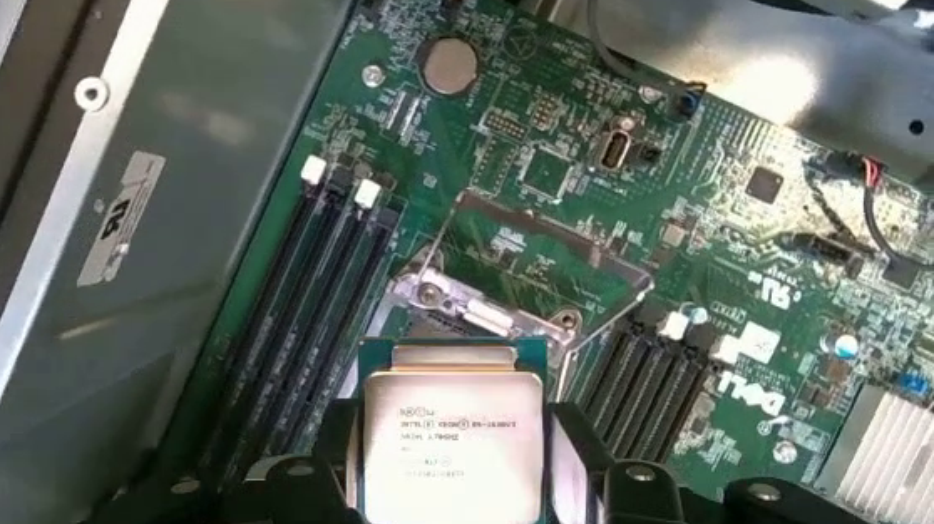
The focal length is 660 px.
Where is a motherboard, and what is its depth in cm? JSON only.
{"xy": [477, 183], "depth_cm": 24.1}
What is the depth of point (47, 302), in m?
0.10
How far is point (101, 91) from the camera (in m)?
0.09
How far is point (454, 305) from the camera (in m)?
0.23
